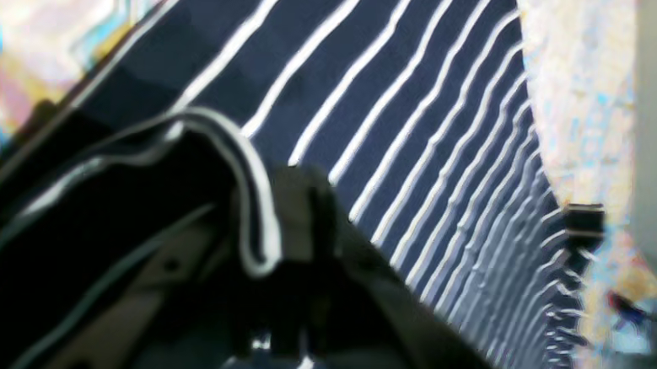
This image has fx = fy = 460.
**Out of the spot at column 79, row 180 and the spot at column 427, row 79, which one is the farther away?**
the spot at column 427, row 79

**Is the spot at column 185, row 70 further back in the scene than the spot at column 275, row 218? Write 1 for yes and 0 for no.**
1

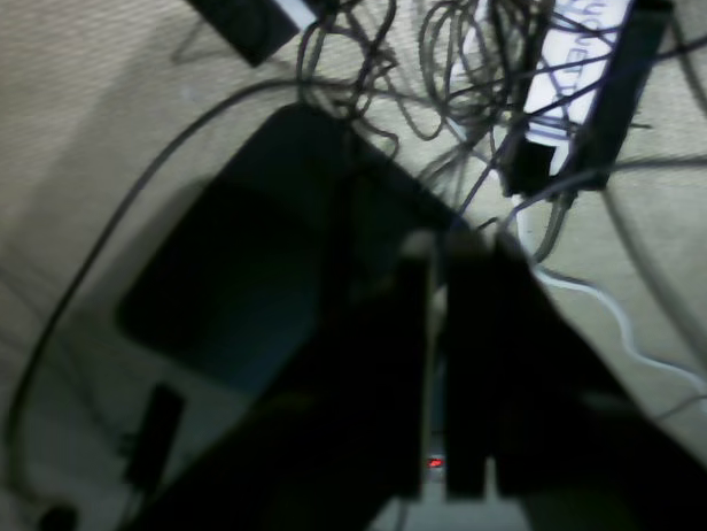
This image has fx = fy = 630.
**Out of the spot at column 630, row 30 and the spot at column 698, row 394, which one is the farther away?**
the spot at column 698, row 394

**Is the spot at column 390, row 202 further back in the scene than the spot at column 98, row 346? Write 1 for yes and 0 for no.**
0

